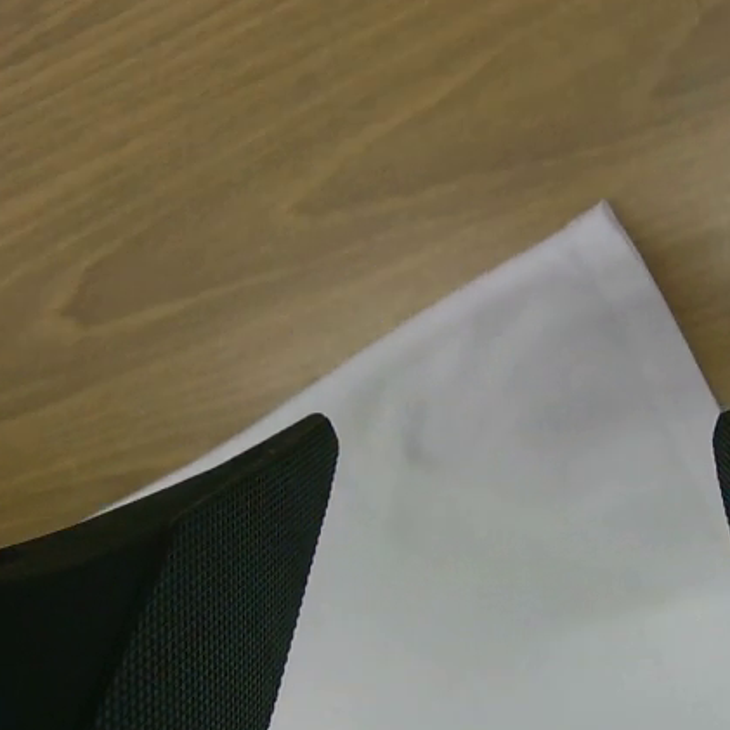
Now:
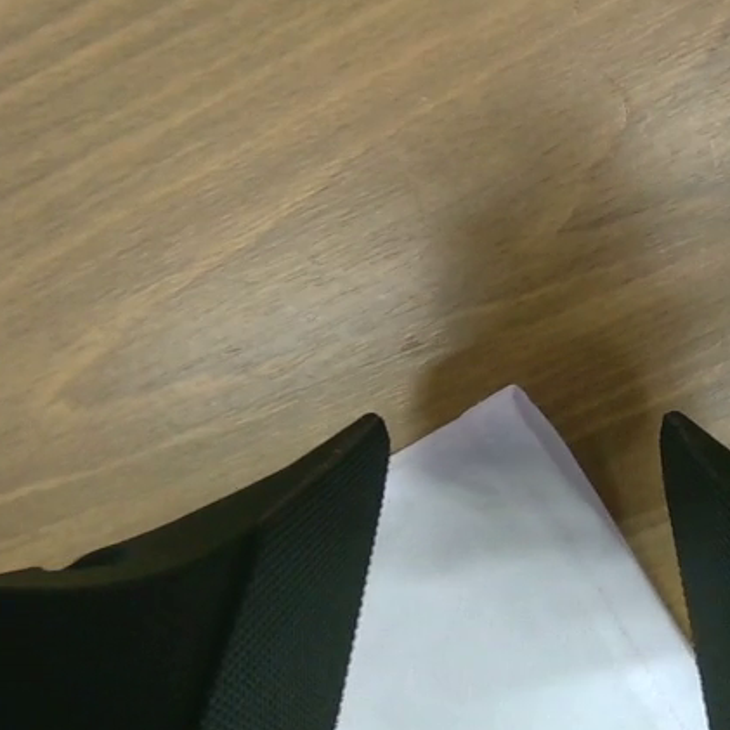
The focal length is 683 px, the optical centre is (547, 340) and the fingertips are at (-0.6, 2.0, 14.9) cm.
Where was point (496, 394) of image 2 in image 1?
[597, 212]
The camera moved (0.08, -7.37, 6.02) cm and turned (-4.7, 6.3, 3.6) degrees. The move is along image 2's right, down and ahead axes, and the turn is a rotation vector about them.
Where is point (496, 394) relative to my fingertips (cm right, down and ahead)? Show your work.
Same point in image 1: (597, 212)
Lens distortion: small
With the camera's turn undone = (597, 212) rotated by (4.7, -6.3, -3.6) degrees = (512, 153)
Parallax in y = 153 - 394 = -241 px
Pixels from centre = 153 - 340 = -187 px
Depth = (focal length × move down - pixels from centre × move ahead) / parallax = (683 × (-7.37) - (-187) × 6.02) / (-241) = (-5033.71 - (-1125.74)) / (-241) = -3907.97 / (-241) = 16.2 cm
Right of the camera = (x - centre x) × depth / focal length = (496 - 547) × 16.2 / 683 = -1.2 cm
Down from the camera = (y - centre y) × depth / focal length = (394 - 340) × 16.2 / 683 = 1.3 cm
From the fingertips = (right, down, depth) - fingertips = (-1.2, 1.3, 16.2) - (-0.6, 2.0, 14.9) = (-0.6, -0.7, 1.3) cm
Would closing now pinch that exact spot? maybe
